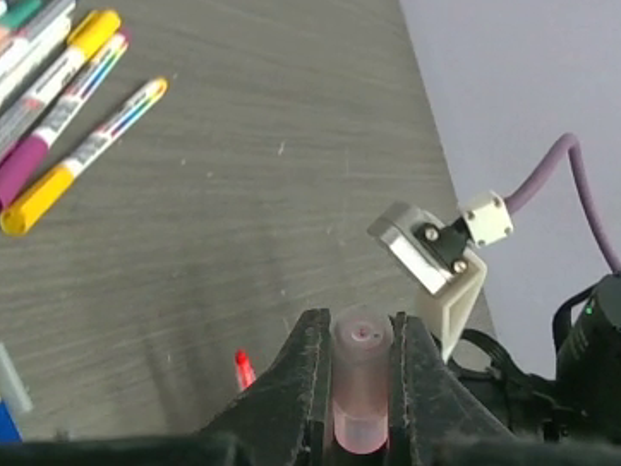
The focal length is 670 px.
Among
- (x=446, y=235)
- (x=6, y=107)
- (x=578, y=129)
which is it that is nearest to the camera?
(x=446, y=235)

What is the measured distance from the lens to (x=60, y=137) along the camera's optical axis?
340 mm

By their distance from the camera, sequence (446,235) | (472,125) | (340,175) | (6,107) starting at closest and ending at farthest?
1. (446,235)
2. (6,107)
3. (340,175)
4. (472,125)

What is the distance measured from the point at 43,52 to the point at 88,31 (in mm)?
39

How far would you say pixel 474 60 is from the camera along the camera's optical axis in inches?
31.57

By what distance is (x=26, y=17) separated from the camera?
1.078 feet

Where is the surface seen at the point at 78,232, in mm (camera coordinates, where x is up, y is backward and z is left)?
(0, -332, 111)

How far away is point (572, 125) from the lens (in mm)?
747

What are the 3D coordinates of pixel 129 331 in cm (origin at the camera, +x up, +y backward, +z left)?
(-4.9, -33.9, 8.9)

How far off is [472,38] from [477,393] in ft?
1.943

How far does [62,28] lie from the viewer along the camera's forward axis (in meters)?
0.346

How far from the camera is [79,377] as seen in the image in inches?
12.16

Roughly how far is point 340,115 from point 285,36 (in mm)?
83

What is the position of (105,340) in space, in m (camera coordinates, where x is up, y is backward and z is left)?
(-0.051, -0.326, 0.097)

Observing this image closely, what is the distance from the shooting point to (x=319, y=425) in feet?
0.277

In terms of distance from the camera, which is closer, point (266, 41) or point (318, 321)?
point (318, 321)

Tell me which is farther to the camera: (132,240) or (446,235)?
(132,240)

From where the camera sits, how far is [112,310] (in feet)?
1.098

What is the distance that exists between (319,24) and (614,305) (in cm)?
41.5

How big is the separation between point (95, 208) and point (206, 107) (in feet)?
0.409

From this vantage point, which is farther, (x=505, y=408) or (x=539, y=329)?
(x=539, y=329)

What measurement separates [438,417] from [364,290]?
1.484 ft

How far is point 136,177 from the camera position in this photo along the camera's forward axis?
37.4cm
